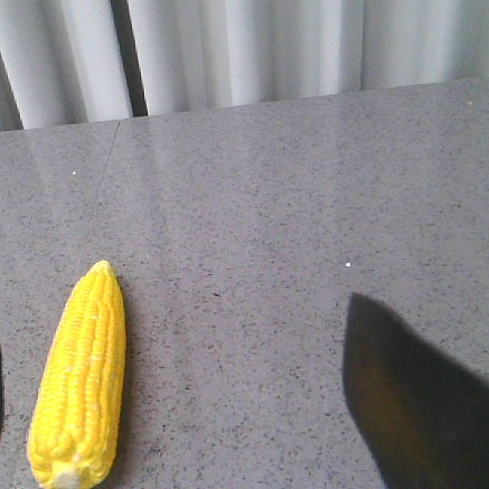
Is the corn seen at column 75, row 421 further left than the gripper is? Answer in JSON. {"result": true}
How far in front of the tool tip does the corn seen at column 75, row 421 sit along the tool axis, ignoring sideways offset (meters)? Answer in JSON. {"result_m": 0.136}
